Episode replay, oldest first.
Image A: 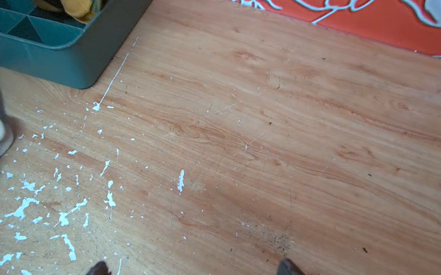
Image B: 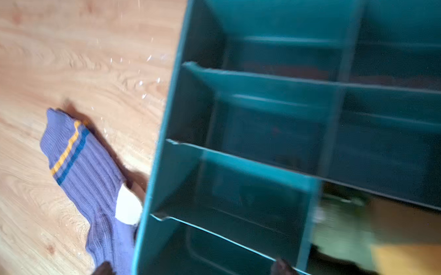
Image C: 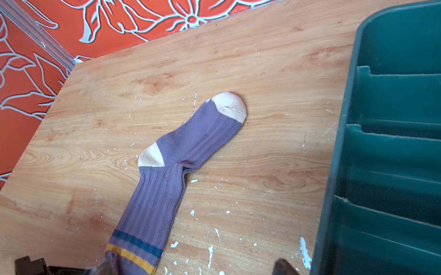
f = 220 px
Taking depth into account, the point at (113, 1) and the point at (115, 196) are 46.4 cm apart.
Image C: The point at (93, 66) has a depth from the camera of 65.2 cm.
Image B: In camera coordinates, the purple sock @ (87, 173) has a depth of 28.0 cm.
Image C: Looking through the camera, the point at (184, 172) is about 32.2 cm away.
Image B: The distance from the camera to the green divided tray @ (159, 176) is 17.4 cm.
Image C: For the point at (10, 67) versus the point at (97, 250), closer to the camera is the point at (97, 250).
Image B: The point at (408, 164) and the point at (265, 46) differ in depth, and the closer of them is the point at (408, 164).
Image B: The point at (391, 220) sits 14.1 cm from the camera.
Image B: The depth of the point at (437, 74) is 20.0 cm.
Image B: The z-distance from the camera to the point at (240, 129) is 23.5 cm.
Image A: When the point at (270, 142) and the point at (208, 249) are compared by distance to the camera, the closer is the point at (208, 249).
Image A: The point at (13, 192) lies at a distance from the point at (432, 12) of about 73.3 cm.
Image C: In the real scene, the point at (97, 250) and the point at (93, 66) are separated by 53.9 cm, point to point.
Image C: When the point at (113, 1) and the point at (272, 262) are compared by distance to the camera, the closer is the point at (272, 262).
